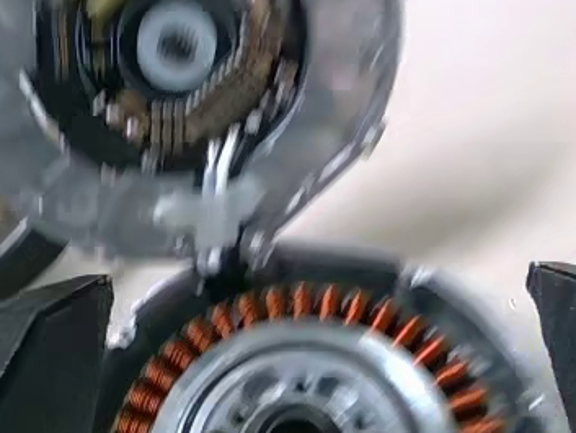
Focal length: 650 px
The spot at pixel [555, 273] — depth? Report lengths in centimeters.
Roughly 10.1 cm
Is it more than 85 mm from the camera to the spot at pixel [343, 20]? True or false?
True
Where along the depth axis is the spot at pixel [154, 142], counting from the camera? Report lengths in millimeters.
Roughly 135 mm
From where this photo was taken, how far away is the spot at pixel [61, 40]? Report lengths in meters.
Roughly 0.122 m
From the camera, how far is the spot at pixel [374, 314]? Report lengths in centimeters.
Roughly 14.4 cm
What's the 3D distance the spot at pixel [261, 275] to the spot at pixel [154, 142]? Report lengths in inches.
Roughly 1.6 in
